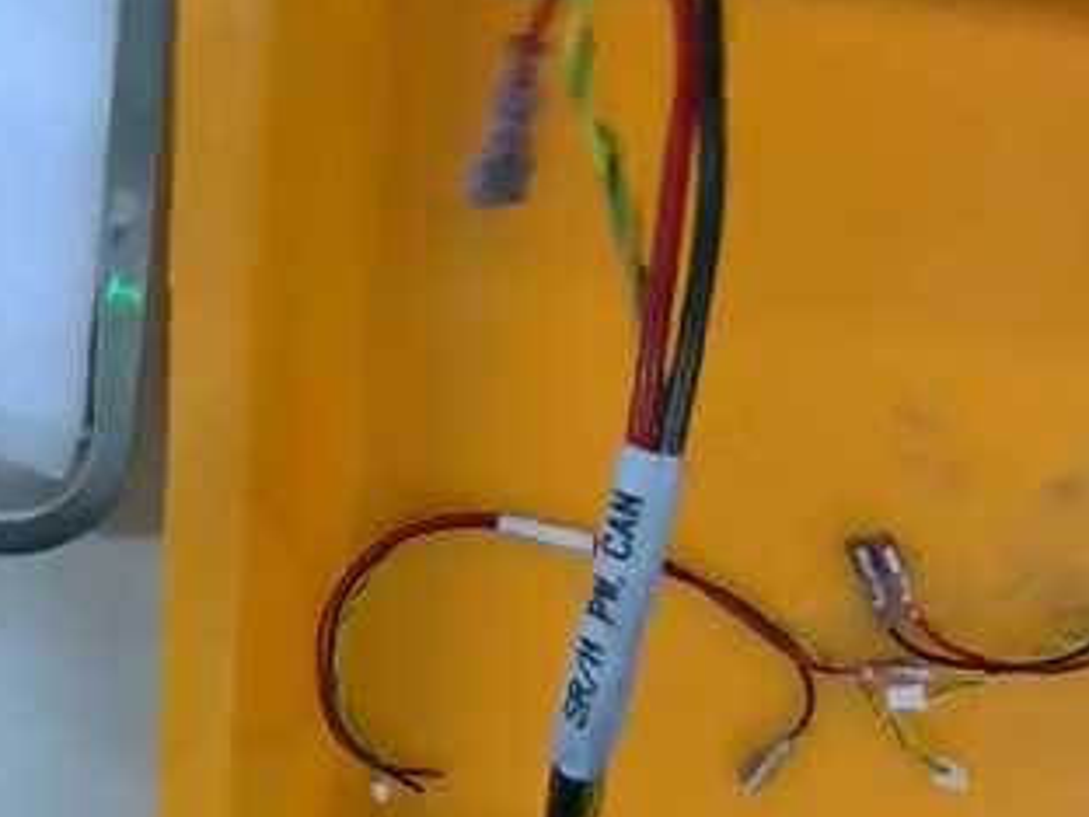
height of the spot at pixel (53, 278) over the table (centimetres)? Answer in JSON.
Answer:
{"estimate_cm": 0.0}
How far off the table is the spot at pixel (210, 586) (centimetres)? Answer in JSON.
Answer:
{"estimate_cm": 6.2}
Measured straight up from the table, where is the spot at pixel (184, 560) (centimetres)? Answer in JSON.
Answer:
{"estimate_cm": 6.2}
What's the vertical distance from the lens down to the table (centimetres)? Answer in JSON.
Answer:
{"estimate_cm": 28.6}
